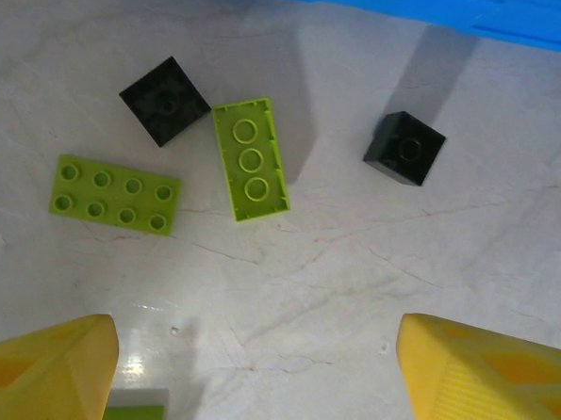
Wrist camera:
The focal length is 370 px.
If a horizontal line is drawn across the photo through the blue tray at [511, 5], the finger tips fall below it.
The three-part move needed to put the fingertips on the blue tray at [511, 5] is 0.12 meters right, 0.08 meters up and 0.13 meters forward.
